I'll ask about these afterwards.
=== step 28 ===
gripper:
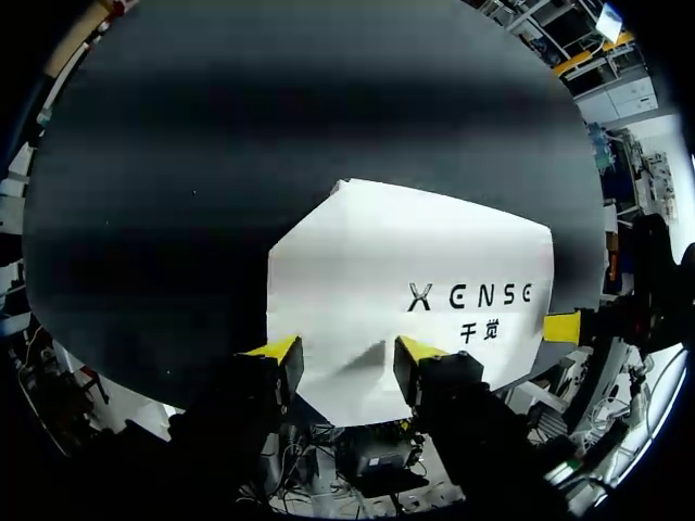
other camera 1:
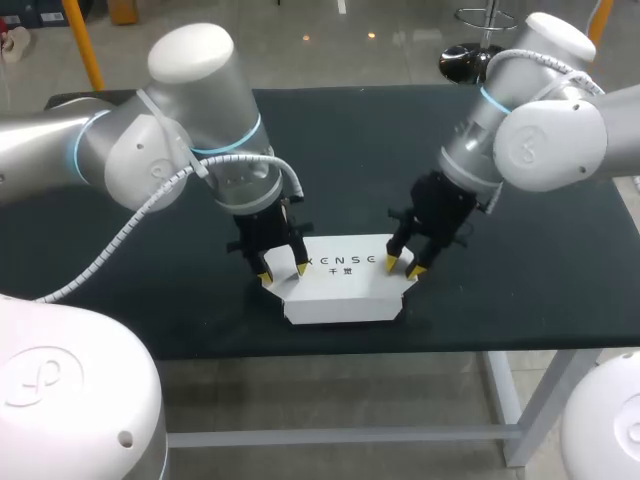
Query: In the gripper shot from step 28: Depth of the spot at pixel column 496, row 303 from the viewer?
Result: Roughly 136mm.
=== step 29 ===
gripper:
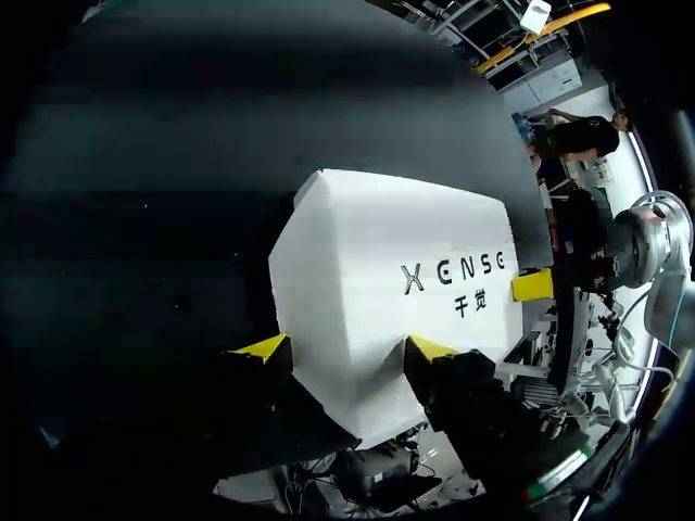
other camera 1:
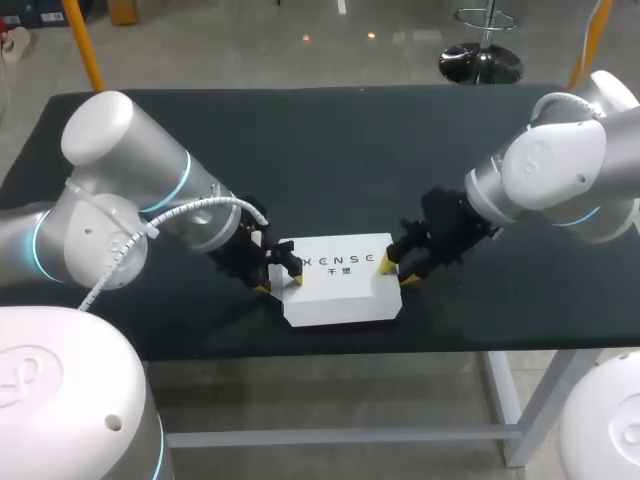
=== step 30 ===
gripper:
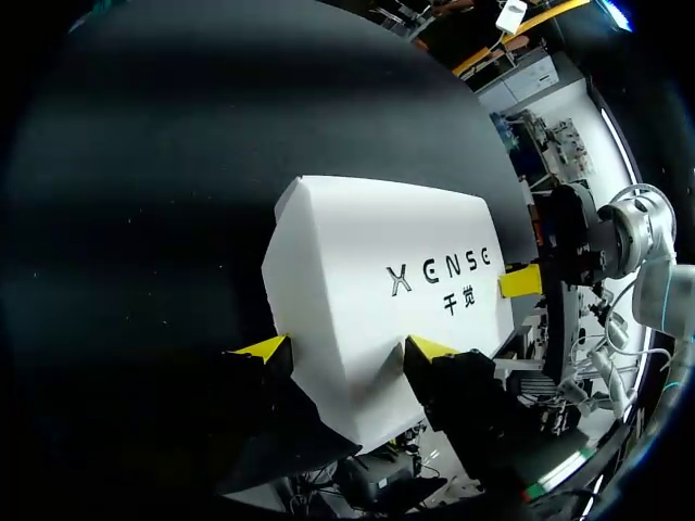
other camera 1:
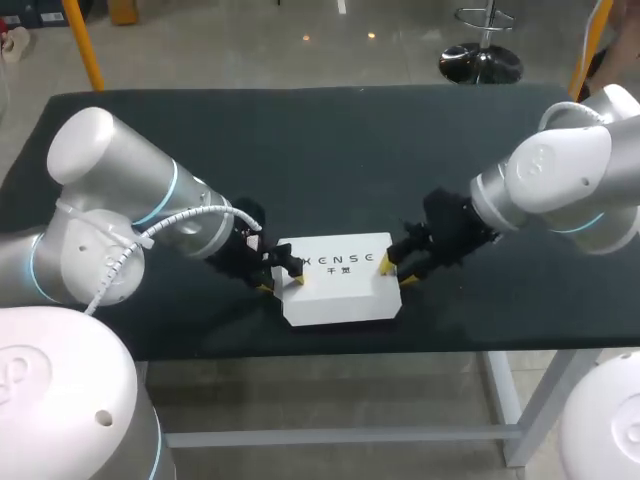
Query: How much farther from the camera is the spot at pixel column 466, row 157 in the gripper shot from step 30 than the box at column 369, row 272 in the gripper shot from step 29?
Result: 195mm.
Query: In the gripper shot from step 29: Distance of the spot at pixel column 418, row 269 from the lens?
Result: Roughly 120mm.
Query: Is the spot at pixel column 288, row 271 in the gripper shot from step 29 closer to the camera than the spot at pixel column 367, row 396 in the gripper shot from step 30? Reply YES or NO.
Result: NO.
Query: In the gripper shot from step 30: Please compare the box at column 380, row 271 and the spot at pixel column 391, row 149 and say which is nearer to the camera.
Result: The box at column 380, row 271.
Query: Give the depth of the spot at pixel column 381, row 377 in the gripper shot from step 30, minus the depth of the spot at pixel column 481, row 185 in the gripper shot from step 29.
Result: -153mm.
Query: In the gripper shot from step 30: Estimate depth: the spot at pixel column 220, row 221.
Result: Roughly 116mm.
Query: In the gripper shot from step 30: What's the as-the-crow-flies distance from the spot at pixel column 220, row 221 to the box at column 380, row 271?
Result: Roughly 93mm.
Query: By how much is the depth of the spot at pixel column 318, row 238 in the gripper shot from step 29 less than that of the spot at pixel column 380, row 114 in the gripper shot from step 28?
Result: 50mm.
